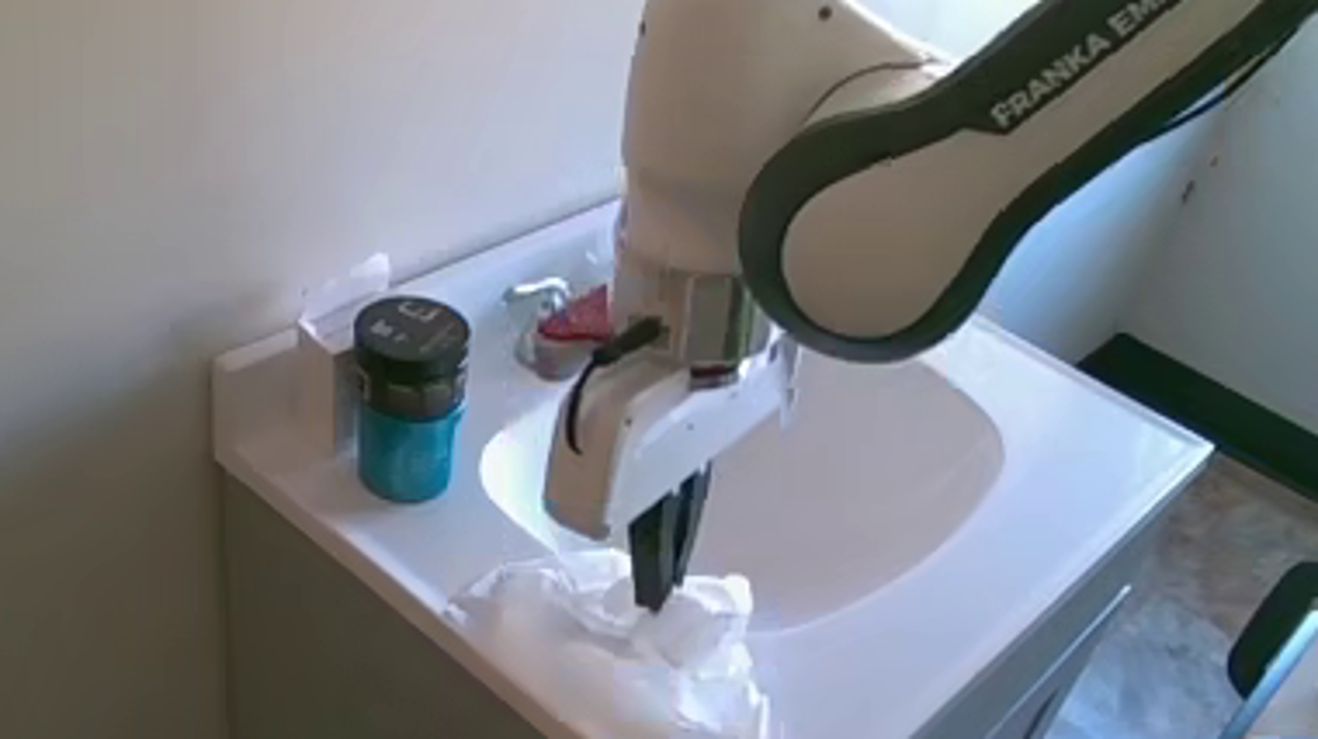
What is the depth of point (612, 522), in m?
0.670
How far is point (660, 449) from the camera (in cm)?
68.4
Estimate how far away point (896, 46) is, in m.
0.592
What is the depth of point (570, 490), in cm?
66.1
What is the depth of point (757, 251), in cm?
55.0
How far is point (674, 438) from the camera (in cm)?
69.2
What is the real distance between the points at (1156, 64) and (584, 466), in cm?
29.1
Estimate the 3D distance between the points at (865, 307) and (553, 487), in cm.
19.3
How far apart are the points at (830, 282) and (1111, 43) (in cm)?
12.5
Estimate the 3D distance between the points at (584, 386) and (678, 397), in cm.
6.8
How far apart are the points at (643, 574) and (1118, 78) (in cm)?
37.6
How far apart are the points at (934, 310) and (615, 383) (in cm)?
16.8
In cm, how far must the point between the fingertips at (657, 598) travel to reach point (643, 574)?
2.5
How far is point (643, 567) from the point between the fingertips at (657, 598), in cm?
3.0
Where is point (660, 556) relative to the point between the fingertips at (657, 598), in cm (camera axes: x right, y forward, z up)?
-0.1, -3.7, 2.4
